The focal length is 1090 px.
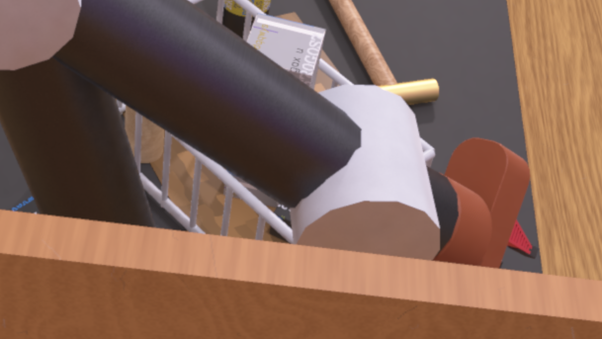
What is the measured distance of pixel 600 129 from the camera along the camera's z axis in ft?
8.339

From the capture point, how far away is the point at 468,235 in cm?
78.2

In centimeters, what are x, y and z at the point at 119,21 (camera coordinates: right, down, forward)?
(-10.3, -8.4, 62.7)

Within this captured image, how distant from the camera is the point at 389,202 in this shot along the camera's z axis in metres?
0.679

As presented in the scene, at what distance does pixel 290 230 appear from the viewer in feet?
3.212

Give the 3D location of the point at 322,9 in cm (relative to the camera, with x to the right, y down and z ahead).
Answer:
(2.8, -20.5, 139.9)

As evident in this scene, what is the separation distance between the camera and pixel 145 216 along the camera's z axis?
0.802 m

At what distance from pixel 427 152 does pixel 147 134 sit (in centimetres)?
29.4

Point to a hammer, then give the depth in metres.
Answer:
[362,34], 1.333 metres

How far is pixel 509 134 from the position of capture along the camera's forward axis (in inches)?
50.65

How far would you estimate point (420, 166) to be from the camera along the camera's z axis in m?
0.726

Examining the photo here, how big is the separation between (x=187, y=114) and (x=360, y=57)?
0.689 m

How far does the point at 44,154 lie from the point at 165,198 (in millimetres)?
421

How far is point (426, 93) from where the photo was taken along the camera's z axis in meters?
1.282
